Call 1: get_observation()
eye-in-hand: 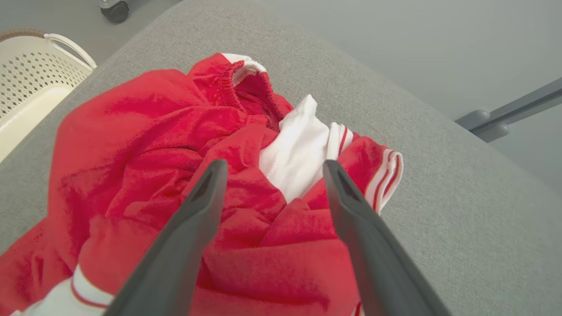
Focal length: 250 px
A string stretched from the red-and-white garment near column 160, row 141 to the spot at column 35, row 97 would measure 520 mm.
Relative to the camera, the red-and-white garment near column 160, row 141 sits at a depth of 170 mm.
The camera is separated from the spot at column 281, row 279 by 112 mm.
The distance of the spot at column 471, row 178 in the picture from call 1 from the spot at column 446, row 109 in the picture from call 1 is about 396 mm.
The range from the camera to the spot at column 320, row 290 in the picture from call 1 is 113 mm.
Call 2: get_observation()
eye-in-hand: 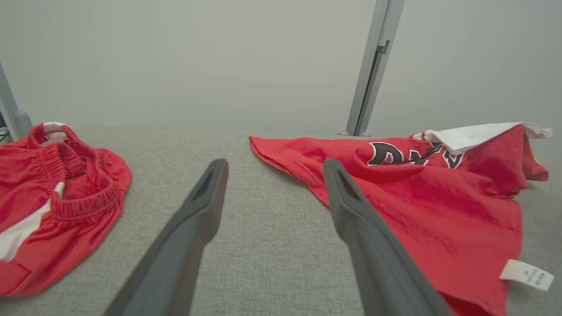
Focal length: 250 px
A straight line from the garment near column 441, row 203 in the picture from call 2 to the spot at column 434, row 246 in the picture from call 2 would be 66 mm long.
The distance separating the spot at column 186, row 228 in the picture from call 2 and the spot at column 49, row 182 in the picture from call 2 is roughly 252 mm.
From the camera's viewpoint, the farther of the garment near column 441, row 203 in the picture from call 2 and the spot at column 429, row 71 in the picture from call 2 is the spot at column 429, row 71 in the picture from call 2.
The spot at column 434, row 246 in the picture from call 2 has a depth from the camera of 229 mm.
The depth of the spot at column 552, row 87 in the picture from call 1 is 486 mm.
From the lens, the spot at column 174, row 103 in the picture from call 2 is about 707 mm away.
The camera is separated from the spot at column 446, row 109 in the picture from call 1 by 638 mm.
